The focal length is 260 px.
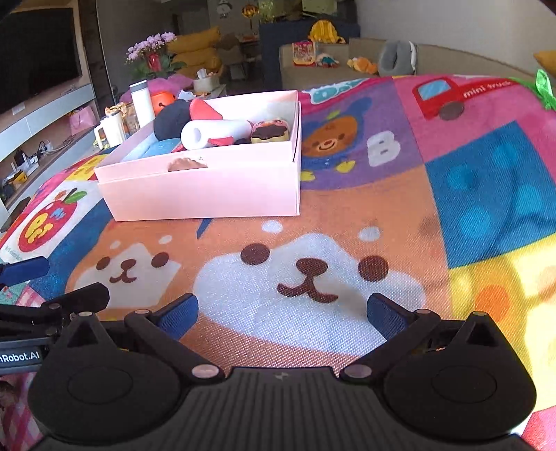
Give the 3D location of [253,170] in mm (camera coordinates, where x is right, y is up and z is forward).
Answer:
(-21, 47, 191)

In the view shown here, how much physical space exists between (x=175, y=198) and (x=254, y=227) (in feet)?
0.247

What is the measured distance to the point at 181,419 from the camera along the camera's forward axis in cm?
3.8

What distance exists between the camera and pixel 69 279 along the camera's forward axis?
182mm

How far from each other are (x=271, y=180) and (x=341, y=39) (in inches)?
99.98

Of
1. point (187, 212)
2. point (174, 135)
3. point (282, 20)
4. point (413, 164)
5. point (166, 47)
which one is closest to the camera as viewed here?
point (413, 164)

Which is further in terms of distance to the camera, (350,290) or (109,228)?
(109,228)

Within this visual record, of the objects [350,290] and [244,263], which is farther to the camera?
[244,263]

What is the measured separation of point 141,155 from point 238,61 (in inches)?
160.72

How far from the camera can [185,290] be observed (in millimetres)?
171

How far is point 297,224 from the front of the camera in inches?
8.39

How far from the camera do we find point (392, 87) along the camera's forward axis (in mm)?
269

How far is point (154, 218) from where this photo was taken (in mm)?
230

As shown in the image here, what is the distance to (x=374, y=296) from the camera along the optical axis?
120mm

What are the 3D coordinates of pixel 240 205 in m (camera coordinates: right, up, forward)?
(-0.035, 0.023, 0.214)

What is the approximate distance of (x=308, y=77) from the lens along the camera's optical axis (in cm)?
136.2

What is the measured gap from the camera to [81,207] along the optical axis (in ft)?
0.907

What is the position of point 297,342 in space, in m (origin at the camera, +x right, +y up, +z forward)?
(0.009, -0.062, 0.138)

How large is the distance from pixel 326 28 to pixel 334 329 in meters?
2.576

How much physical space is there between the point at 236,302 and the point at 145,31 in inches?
198.47

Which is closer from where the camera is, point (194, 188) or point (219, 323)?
point (219, 323)

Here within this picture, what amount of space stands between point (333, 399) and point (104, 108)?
11.205ft

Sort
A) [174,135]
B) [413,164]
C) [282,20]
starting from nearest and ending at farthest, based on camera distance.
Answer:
[413,164], [174,135], [282,20]
